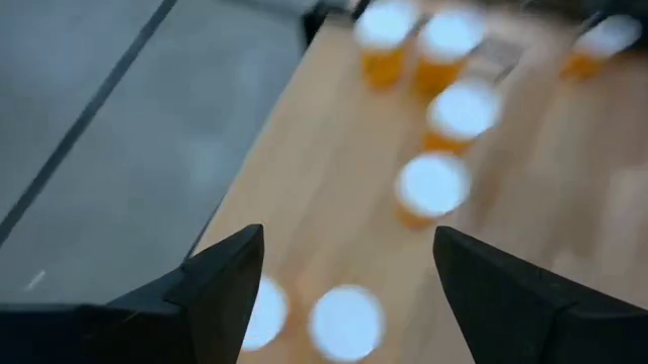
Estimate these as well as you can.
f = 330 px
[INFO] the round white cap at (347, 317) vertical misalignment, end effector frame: Down: 10.1 cm
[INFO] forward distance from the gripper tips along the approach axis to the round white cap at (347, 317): 7.6 cm
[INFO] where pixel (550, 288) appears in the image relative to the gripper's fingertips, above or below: Below
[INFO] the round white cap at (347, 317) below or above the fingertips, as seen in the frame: Below
